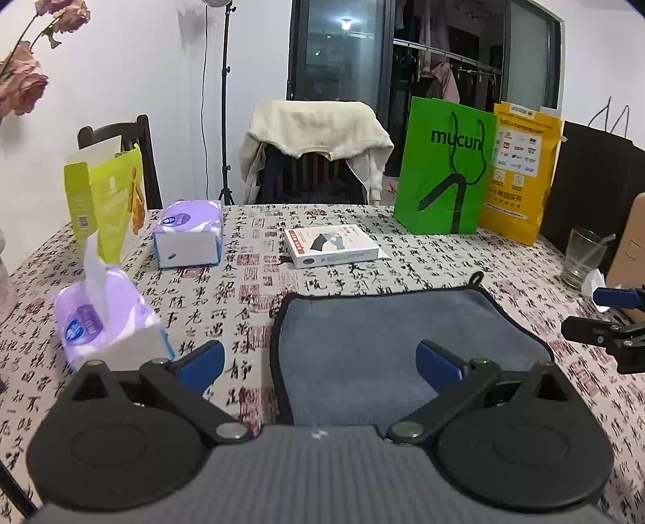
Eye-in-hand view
I want to know how far the surface at (161, 178) is from the surface at (143, 329). Answer in millimeters.

1162

How far do you reckon the surface at (408, 84) is from the surface at (469, 232) (millimeters)?

2926

As seen in the photo, which lies farther from the camera: the surface at (474, 50) or the surface at (539, 428)?

surface at (474, 50)

Please tell me the depth of the surface at (333, 154) as seen from the camera. Answer in millimeters.

1291

how far is it the surface at (539, 428) to the surface at (474, 50)
Answer in millimeters.

4089

Which sits further from the lens, the surface at (408, 84) or the surface at (161, 178)?

surface at (408, 84)

